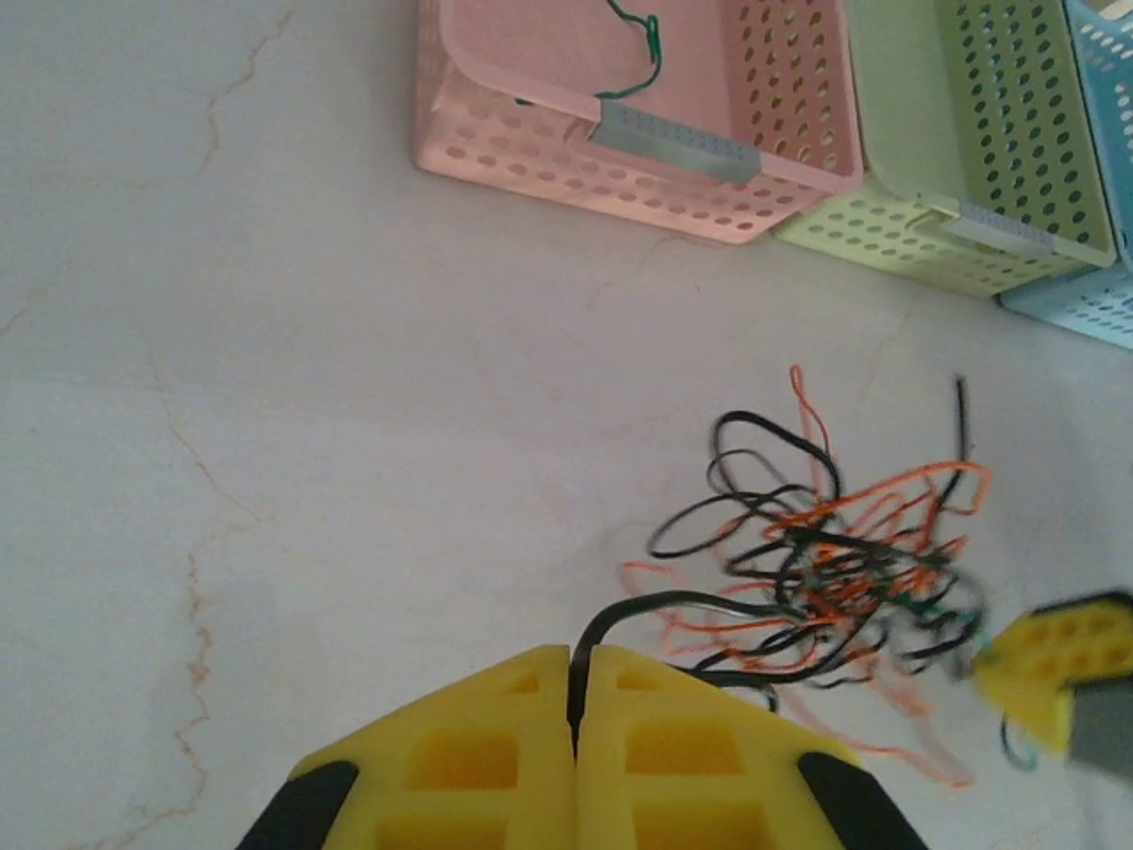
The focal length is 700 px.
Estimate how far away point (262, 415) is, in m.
0.270
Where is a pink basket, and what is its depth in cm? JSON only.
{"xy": [485, 43], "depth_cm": 35.4}
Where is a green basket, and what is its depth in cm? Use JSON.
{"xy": [933, 101], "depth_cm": 52.0}
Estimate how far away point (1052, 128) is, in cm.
46.2
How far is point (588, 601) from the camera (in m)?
0.308
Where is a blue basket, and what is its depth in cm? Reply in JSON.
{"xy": [1091, 301], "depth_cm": 47.1}
